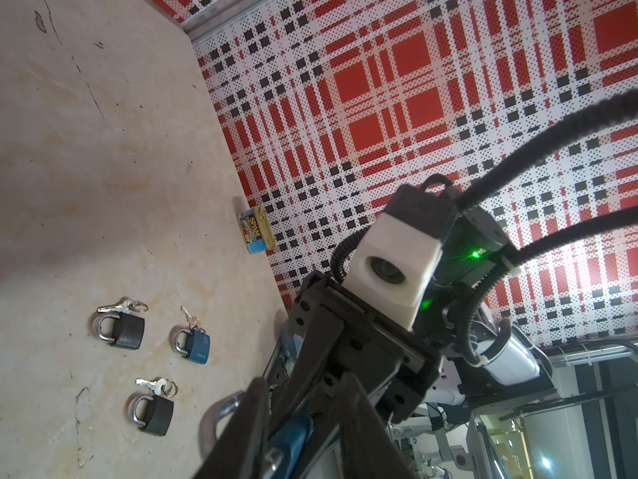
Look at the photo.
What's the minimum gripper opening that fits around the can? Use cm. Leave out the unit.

6.7

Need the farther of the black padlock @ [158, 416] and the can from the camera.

can

